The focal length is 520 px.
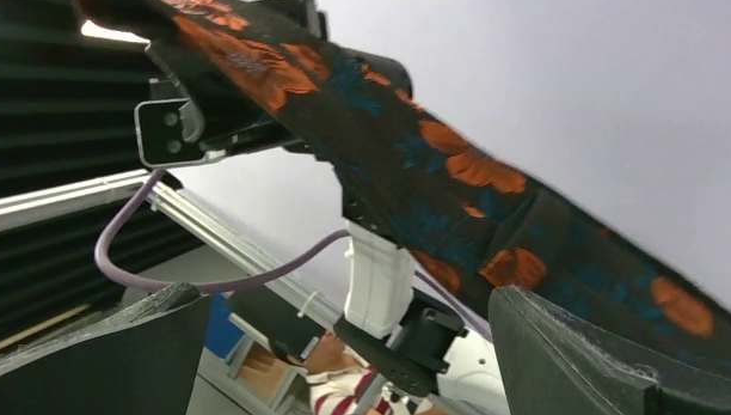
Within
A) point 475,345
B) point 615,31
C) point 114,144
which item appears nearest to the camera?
point 475,345

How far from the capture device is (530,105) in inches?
27.87

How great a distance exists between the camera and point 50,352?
0.085 meters

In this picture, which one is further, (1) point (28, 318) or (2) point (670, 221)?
(1) point (28, 318)

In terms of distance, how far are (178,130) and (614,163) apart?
1.870 feet

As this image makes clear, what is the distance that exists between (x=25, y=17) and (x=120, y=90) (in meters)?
0.628

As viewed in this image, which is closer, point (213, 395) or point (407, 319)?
point (407, 319)

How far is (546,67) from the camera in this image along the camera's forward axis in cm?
69.1

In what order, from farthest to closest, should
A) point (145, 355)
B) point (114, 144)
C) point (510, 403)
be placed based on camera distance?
point (114, 144), point (510, 403), point (145, 355)

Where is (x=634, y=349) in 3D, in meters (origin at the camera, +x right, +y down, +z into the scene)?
(0.047, 0.025, 0.091)

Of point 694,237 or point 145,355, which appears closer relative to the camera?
point 145,355

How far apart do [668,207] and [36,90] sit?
2241mm

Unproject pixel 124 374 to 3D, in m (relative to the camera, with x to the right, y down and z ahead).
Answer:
(-0.044, 0.031, 0.093)

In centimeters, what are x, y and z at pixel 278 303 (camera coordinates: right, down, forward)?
(-17.4, 19.3, 103.7)

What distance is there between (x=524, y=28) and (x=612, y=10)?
105 millimetres

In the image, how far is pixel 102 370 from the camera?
0.280ft

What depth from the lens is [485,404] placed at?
1.811 feet

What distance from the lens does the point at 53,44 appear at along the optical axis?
2.010 m

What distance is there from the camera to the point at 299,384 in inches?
121.43

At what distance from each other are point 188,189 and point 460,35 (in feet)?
1.752

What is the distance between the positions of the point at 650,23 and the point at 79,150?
8.148 ft

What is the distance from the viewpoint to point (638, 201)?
0.690 m

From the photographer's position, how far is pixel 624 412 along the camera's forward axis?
76 millimetres
